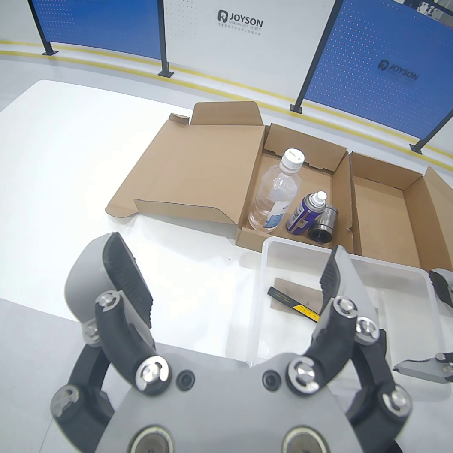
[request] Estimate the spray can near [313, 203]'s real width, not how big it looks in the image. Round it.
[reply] 4 centimeters
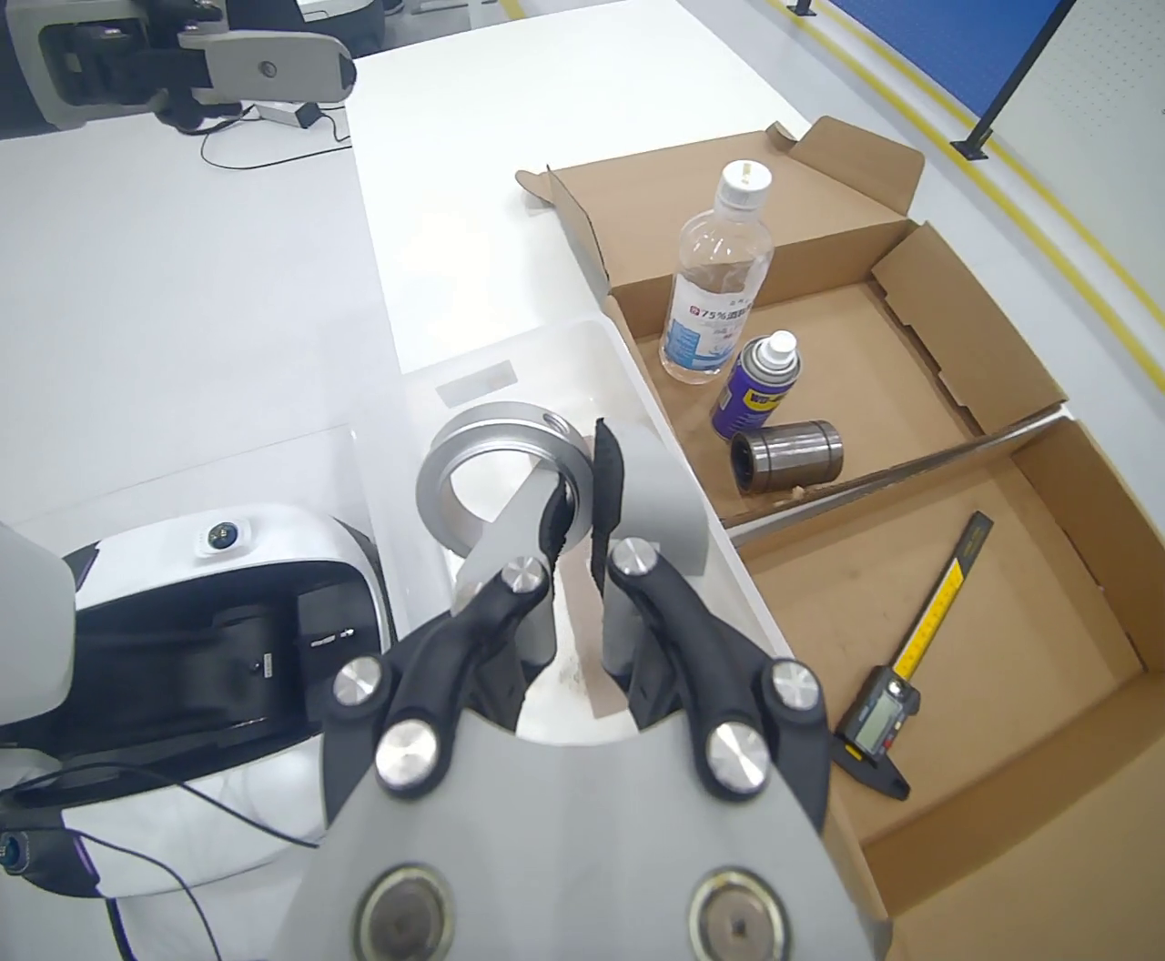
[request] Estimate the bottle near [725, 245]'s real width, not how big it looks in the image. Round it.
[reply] 6 centimeters
